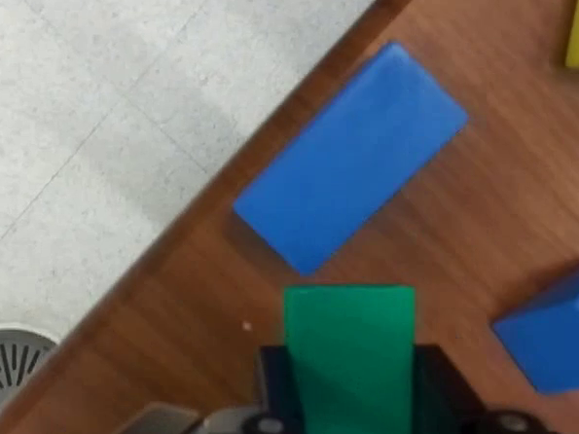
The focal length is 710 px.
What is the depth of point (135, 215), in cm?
97.9
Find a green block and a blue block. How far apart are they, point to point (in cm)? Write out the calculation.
Green block: at (347, 321), depth ≈ 15.6 cm
Blue block: at (390, 119), depth ≈ 18.1 cm
Gap in the image plane ≈ 5.3 cm
Depth gap = 18.1 - 15.6 = 2.5 cm
Straight-line distance = √(gap in the image plane² + depth gap²) = √(5.3² + 2.5²) = 5.9 cm
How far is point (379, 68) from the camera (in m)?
0.179
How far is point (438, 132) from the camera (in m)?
0.181
